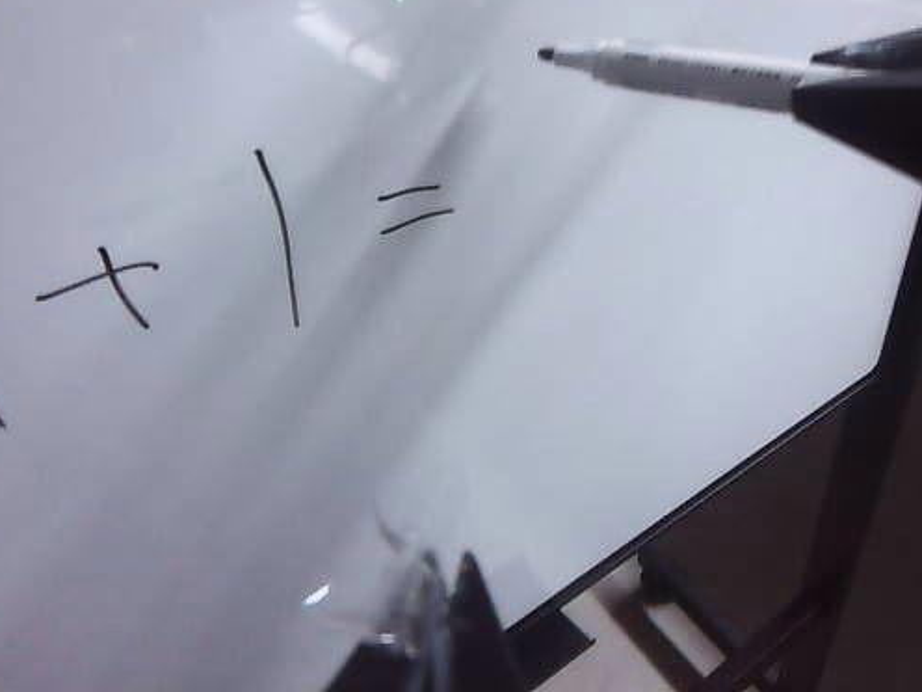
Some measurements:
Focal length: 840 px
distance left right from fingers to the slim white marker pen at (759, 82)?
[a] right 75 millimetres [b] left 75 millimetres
[a] right 75 millimetres
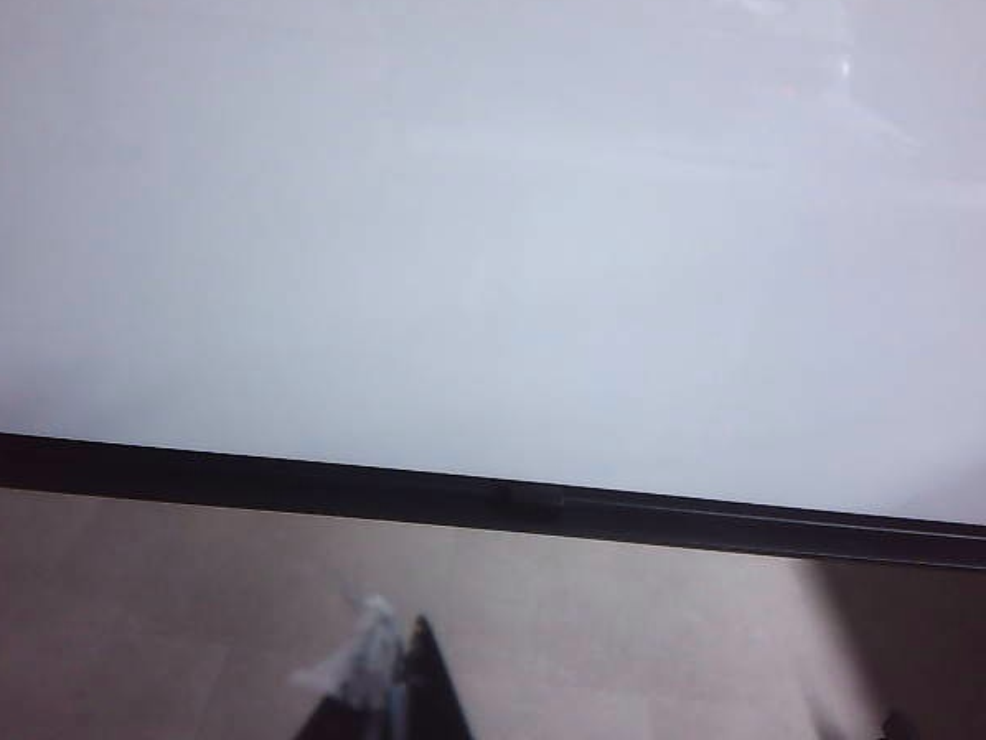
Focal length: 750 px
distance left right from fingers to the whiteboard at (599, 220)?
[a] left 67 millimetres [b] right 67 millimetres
[b] right 67 millimetres
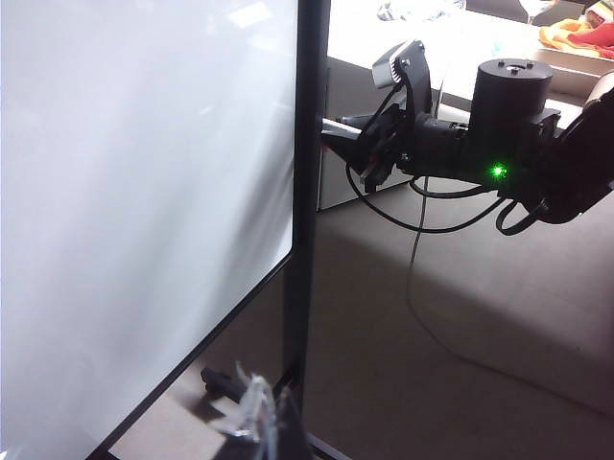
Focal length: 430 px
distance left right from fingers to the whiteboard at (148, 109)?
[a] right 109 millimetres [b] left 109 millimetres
[b] left 109 millimetres
